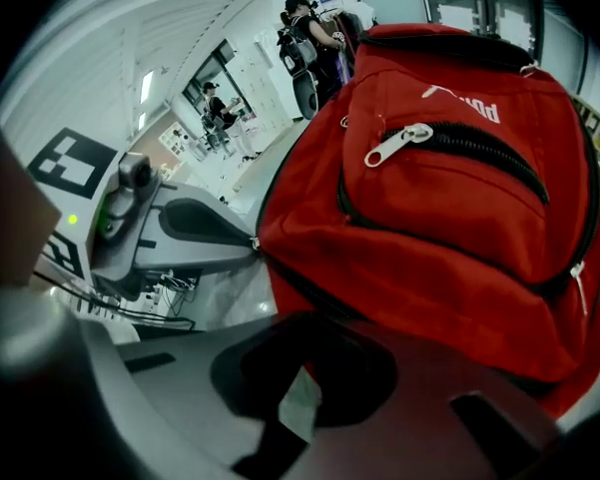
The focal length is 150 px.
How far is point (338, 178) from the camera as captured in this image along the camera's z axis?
0.127m

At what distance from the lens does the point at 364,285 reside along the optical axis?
0.295 feet

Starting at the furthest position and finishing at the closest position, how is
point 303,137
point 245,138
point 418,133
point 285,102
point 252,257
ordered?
point 245,138, point 285,102, point 303,137, point 252,257, point 418,133

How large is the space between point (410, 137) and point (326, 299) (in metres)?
0.127

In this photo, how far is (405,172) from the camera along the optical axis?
7.7 centimetres

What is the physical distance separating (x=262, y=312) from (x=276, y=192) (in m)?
0.116

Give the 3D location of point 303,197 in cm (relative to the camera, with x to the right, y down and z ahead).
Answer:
(0.4, -4.1, 14.1)

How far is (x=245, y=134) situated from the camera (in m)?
2.564

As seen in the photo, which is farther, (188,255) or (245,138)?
(245,138)

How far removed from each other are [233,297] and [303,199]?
5.11 inches

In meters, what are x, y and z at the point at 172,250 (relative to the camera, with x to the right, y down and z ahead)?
(-0.089, 0.008, 0.088)

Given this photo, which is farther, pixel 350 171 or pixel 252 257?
pixel 252 257

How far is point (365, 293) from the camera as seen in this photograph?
0.091 meters

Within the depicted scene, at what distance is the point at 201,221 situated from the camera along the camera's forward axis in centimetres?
12.4

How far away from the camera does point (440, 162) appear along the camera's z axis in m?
0.061

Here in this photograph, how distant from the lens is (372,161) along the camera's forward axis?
9.1 cm

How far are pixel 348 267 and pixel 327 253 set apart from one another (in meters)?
0.017
